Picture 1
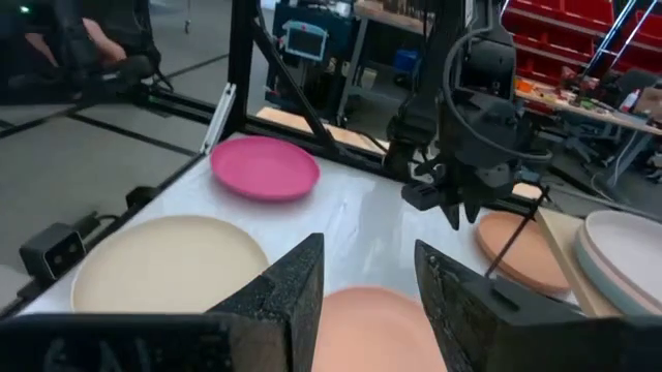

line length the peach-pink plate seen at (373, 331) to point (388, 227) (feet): 0.7
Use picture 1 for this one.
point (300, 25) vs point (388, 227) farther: point (300, 25)
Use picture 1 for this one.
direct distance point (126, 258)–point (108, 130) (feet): 6.8
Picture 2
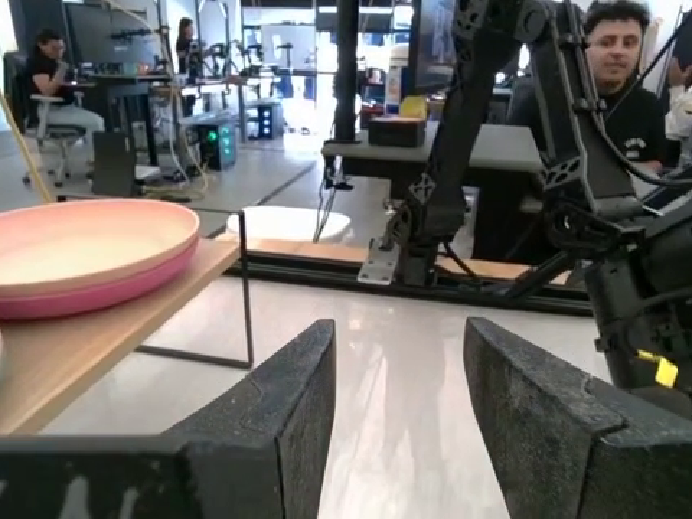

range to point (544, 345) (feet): 1.9
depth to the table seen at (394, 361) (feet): 1.8
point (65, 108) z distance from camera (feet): 11.9
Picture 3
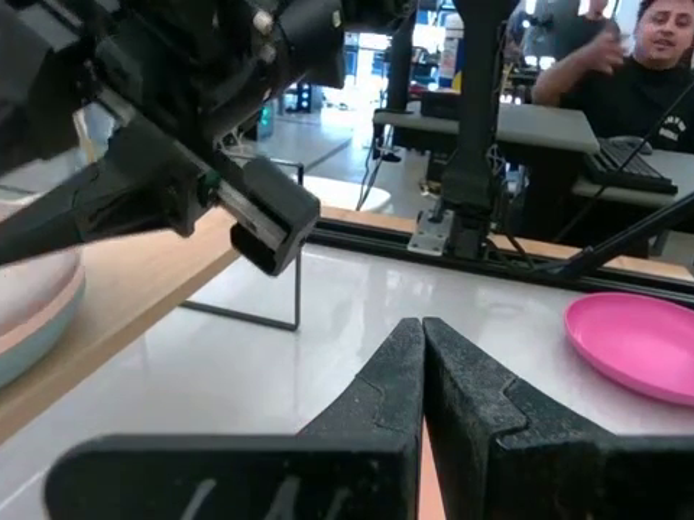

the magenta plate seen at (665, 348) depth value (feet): 1.6
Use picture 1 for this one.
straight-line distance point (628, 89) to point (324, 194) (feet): 11.4
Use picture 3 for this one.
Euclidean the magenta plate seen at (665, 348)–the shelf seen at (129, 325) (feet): 1.8
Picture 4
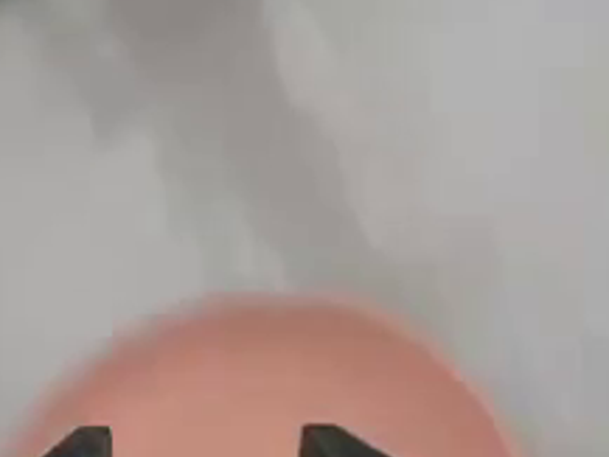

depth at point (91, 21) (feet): 1.6
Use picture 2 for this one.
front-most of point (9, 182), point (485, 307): point (485, 307)
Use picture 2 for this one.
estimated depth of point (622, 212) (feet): 1.3
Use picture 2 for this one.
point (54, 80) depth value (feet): 11.6
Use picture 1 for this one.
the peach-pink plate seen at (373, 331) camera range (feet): 1.3
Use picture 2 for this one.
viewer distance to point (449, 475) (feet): 1.3
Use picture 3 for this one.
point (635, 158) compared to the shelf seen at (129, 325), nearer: shelf seen at (129, 325)
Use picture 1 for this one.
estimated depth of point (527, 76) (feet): 11.0
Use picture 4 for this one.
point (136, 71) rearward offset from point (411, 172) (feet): 0.3
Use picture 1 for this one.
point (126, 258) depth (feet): 1.3
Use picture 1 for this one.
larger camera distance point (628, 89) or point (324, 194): point (628, 89)
